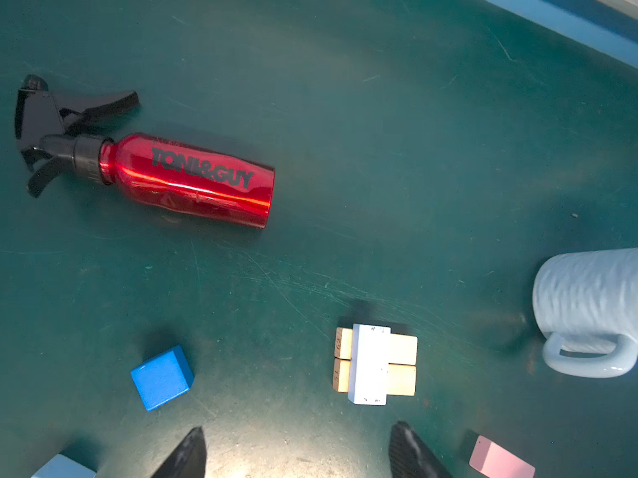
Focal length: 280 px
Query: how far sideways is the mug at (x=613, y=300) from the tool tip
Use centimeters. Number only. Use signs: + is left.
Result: -27.8
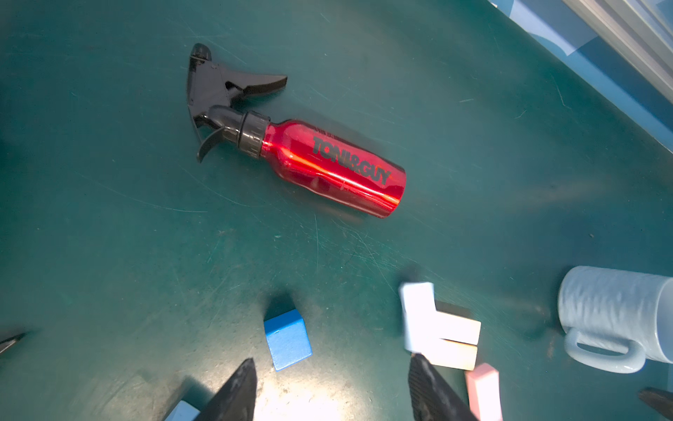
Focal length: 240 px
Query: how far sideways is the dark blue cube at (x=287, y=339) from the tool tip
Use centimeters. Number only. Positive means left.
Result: 3.2
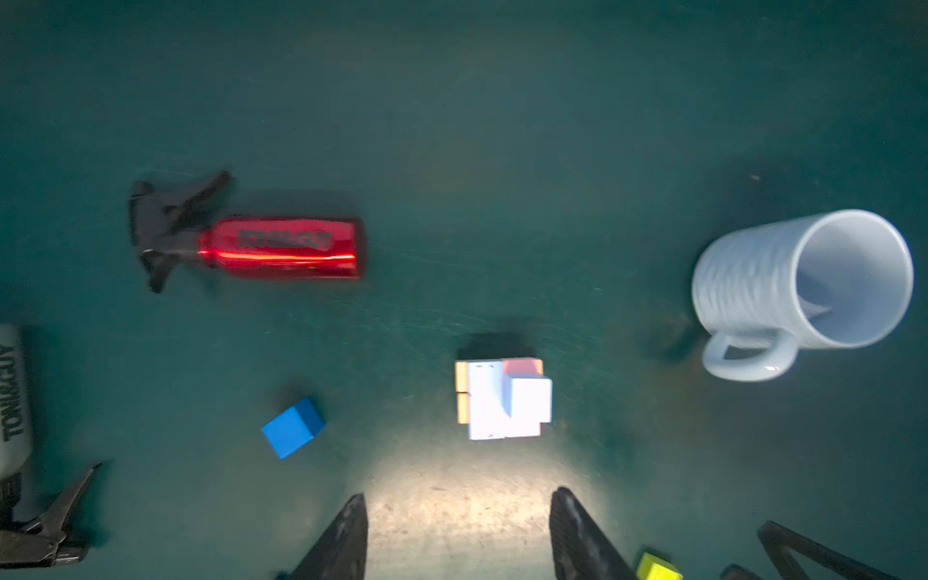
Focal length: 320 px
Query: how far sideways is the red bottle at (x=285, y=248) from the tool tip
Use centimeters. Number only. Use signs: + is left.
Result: 12.5
